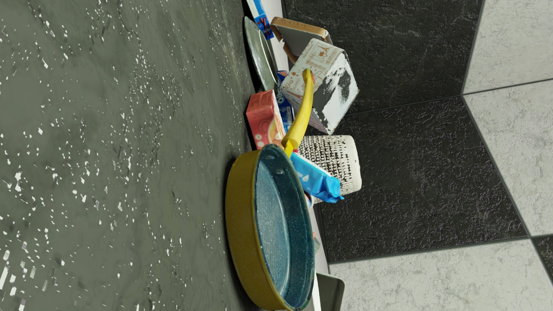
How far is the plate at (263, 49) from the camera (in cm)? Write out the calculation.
Opposite edges: (247, 16), (271, 89)
Physical size ≈ 15.5 cm
Size in pixels = √((271 - 247)² + (89 - 16)²) = 77 px
Focal length ≈ 400 px
Distance from the camera = focal length × physical size / size in pixels = 400 × 15.5 / 77 = 80.5 cm
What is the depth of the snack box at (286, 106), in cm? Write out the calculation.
Opposite edges: (277, 70), (288, 128)
Physical size ≈ 13.3 cm
Size in pixels = √((288 - 277)² + (128 - 70)²) = 59 px
Distance from the camera = focal length × physical size / size in pixels = 400 × 13.3 / 59 = 90.2 cm
